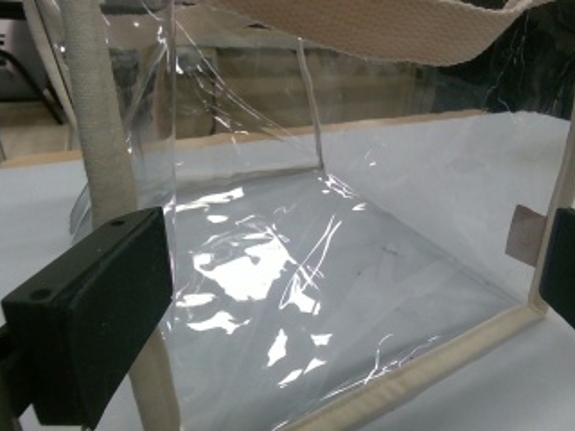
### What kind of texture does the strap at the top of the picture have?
The strap has a woven, fabric-like texture.

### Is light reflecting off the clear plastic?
Yes, there are bright reflections on the clear plastic.

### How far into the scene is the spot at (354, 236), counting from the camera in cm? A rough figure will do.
Roughly 28 cm.

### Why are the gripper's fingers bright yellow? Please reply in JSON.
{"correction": "The gripper's fingers are not bright yellow; they are black."}

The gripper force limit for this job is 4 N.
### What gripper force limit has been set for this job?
The gripper force limit is set to 4 N.

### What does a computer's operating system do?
An operating system manages the computer's hardware and lets other programs run on it.

